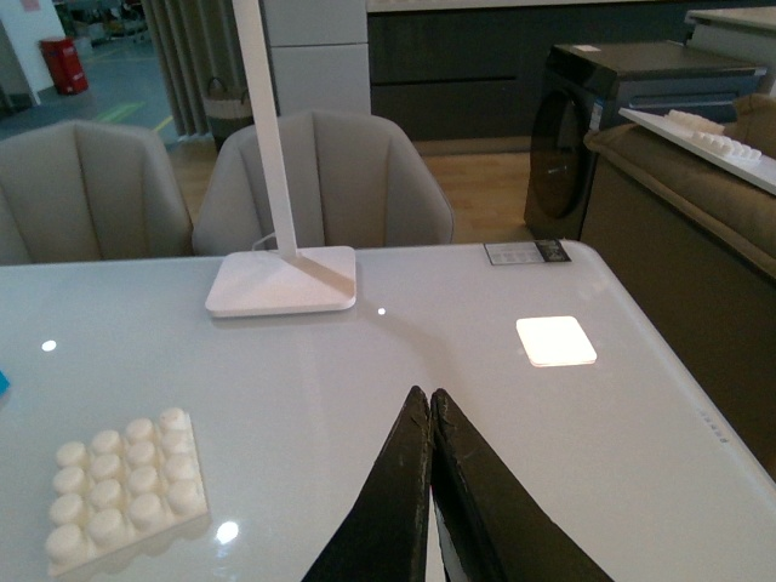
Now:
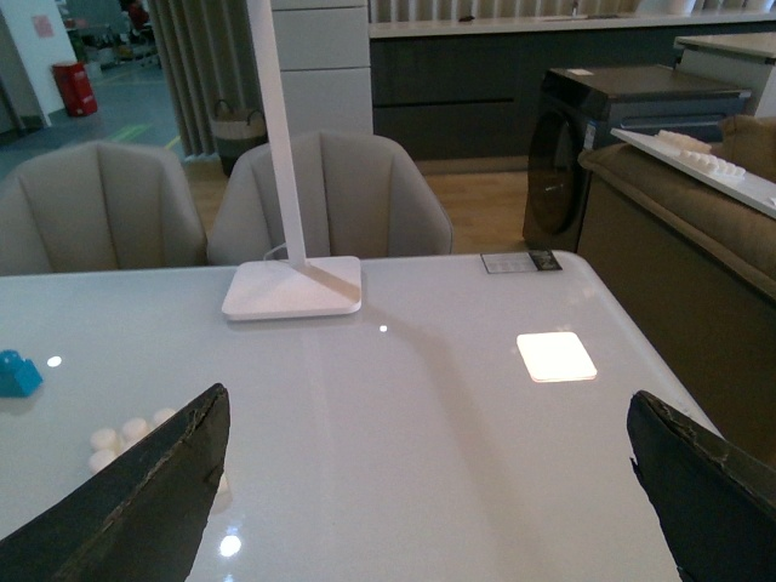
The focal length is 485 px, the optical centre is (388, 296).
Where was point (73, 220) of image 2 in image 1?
[51, 206]
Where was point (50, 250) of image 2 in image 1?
[26, 238]
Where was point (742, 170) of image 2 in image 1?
[758, 152]
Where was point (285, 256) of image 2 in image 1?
[275, 246]
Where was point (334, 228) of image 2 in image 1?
[328, 215]
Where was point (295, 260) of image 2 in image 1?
[285, 250]
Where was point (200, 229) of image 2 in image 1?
[185, 216]
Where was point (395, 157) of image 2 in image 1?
[393, 138]
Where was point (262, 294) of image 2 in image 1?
[249, 287]
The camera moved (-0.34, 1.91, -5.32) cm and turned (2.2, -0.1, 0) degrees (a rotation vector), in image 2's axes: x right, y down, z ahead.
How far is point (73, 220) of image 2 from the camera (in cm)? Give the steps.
Same point in image 1: (51, 206)
Lens distortion: small
With the camera's turn undone = (51, 206) rotated by (-2.2, 0.1, 0) degrees = (54, 225)
Parallax in x = 54 - 73 = -19 px
Pixels from centre = 54 - 388 = -334 px
Depth = (focal length * move right - pixels from centre * move ahead) / parallax = (485 * (-0.34) - (-334) * (-5.32)) / (-19) = (-164.9 - 1776.88) / (-19) = -1941.78 / (-19) = 102.2 cm
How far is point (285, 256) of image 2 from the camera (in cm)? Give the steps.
Same point in image 1: (275, 246)
Lens distortion: small
With the camera's turn undone = (275, 246) rotated by (-2.2, 0.1, 0) degrees = (276, 265)
Parallax in x = 276 - 285 = -9 px, too small to triangulate
Estimated depth ~ 93.6 cm
